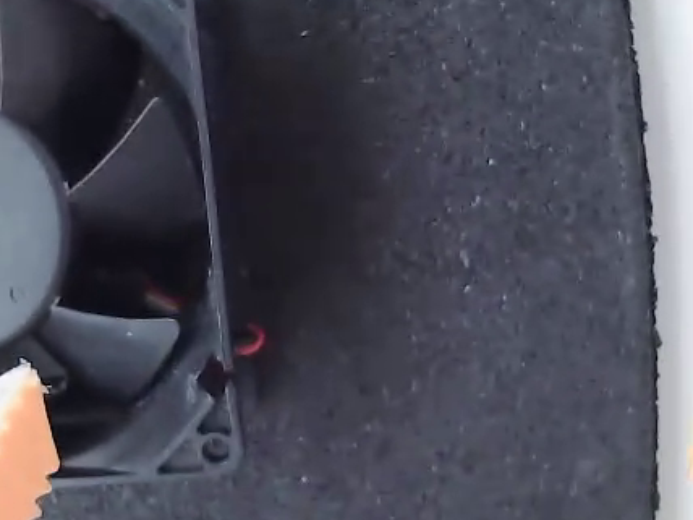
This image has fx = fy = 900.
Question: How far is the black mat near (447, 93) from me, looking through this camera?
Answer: The black mat near (447, 93) appears at a camera distance of 170 millimetres.

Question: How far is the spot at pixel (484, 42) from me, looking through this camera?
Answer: The spot at pixel (484, 42) appears at a camera distance of 169 millimetres.

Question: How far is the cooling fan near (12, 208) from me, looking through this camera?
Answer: The cooling fan near (12, 208) appears at a camera distance of 139 millimetres.

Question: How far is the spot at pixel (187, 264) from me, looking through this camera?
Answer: The spot at pixel (187, 264) appears at a camera distance of 152 millimetres.

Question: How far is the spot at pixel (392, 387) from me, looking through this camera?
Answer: The spot at pixel (392, 387) appears at a camera distance of 178 millimetres.

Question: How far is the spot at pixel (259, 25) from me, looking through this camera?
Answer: The spot at pixel (259, 25) appears at a camera distance of 167 millimetres.

